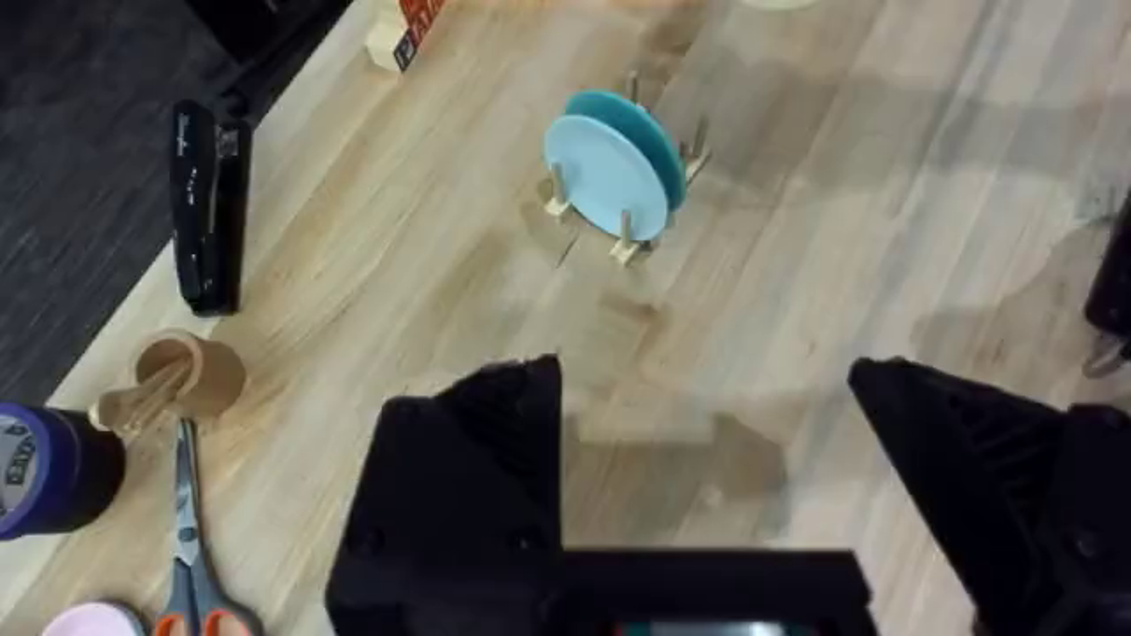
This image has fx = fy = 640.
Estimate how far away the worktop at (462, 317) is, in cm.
52.1
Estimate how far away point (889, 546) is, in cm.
46.2
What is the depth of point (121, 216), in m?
1.560
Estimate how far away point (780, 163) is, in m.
0.550
